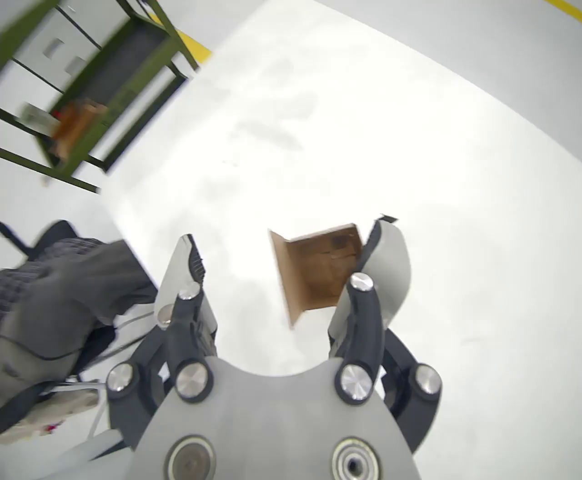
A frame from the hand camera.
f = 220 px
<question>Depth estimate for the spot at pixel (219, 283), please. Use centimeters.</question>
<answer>35.8 cm.</answer>
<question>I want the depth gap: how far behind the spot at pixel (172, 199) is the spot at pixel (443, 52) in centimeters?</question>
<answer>46.7 cm.</answer>
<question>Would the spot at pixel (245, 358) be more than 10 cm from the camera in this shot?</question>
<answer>Yes.</answer>
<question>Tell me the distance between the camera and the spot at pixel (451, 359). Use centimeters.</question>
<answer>26.4 cm.</answer>
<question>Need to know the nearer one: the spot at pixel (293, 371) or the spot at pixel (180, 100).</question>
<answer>The spot at pixel (293, 371).</answer>
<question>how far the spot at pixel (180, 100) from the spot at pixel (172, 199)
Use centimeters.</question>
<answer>20.6 cm.</answer>
